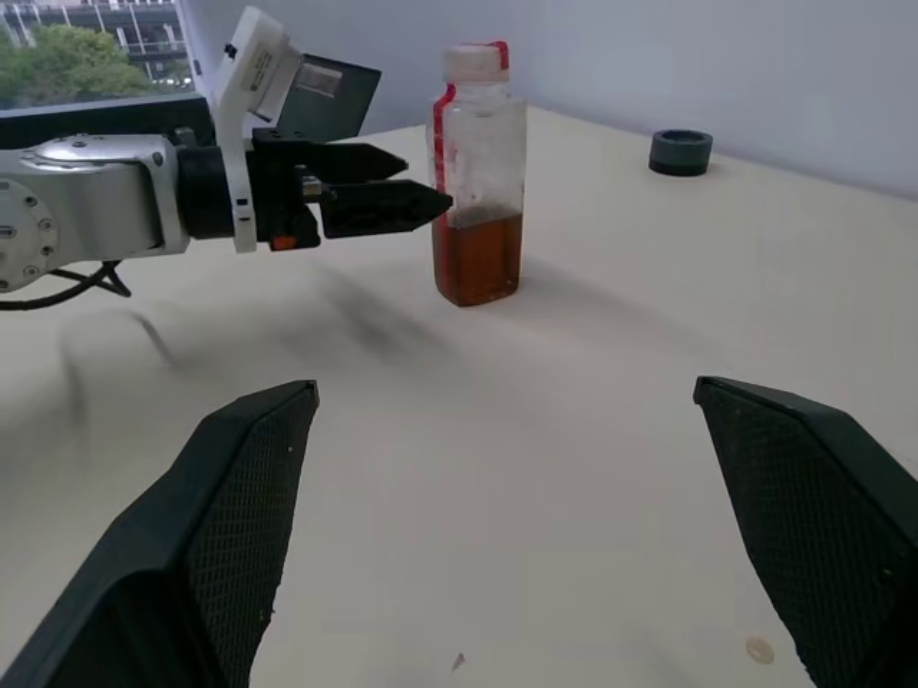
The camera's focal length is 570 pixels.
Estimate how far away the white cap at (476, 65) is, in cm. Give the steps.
Physical span ≈ 2.0 cm
Edges: (476, 44), (477, 80)
Span in pixels = sqrt((477 - 476)^2 + (80 - 44)^2) = 36 px
Depth = focal length * physical span / span in pixels = 570 * 2.0 / 36 = 31.7 cm
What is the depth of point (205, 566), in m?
0.061
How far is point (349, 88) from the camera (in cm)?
97.8
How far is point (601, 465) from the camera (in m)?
0.271
